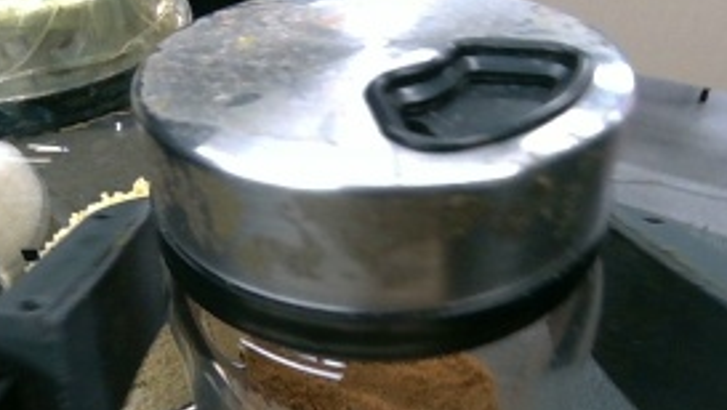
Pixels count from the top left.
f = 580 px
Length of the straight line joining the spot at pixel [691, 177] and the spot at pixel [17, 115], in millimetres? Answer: 1849 mm
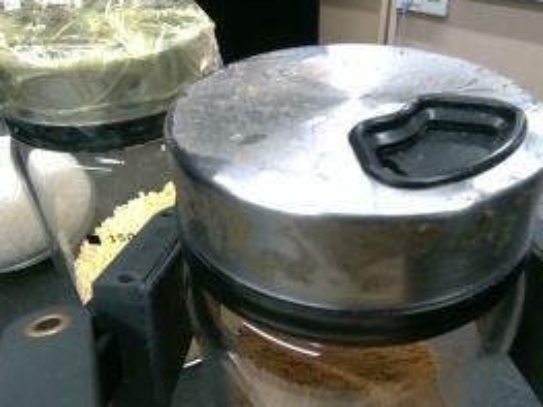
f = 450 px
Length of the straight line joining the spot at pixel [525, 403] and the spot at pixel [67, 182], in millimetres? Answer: 150 mm
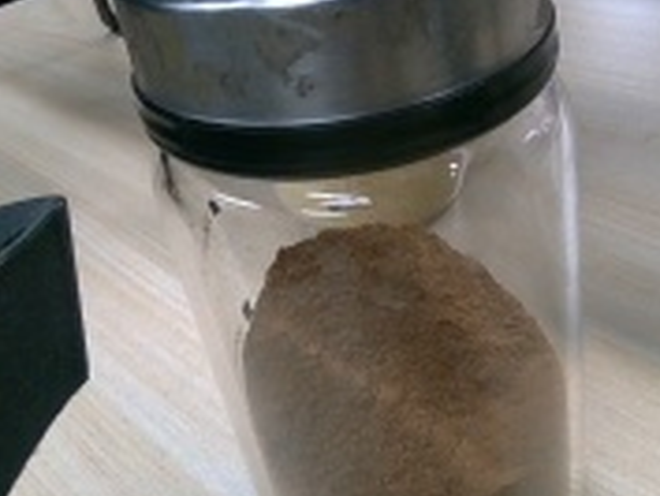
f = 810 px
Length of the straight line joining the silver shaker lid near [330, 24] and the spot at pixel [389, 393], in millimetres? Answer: 52 mm
